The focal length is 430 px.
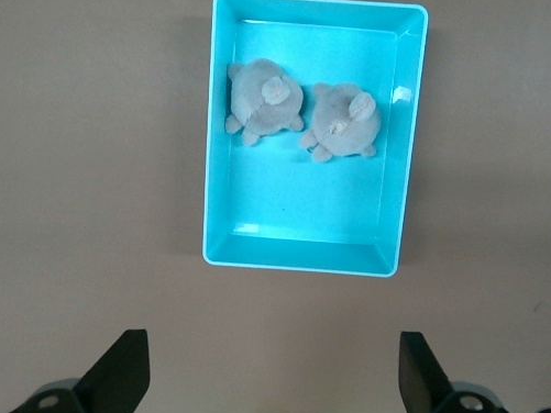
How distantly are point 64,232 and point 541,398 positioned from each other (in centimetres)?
78.3

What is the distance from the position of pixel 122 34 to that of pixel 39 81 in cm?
13.5

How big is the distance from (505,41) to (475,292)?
0.36m

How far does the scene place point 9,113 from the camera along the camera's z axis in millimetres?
611

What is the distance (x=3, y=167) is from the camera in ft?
2.06

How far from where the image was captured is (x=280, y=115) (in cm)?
52.6

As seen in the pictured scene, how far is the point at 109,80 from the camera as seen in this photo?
0.59m

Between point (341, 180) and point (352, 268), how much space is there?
134 millimetres

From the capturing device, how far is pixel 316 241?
624mm

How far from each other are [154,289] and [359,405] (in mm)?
371

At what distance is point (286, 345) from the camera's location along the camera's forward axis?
0.66 metres

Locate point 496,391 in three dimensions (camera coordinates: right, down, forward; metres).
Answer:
(0.352, 0.295, 0.661)

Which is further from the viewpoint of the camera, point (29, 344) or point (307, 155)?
point (29, 344)

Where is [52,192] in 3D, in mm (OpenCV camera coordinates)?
(-321, -20, 631)

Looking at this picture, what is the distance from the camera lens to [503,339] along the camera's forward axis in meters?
0.64

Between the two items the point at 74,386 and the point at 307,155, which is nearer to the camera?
the point at 74,386

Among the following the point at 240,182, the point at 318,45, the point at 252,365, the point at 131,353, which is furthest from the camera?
the point at 252,365

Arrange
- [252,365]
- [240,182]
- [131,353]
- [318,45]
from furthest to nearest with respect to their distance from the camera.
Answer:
[252,365], [240,182], [318,45], [131,353]

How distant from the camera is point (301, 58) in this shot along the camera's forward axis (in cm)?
57.4

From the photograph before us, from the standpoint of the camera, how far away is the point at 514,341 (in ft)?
2.10

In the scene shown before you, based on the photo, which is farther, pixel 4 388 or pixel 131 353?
pixel 4 388

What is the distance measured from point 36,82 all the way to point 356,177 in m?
0.46

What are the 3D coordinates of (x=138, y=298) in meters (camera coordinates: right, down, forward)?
(-0.207, 0.139, 0.660)
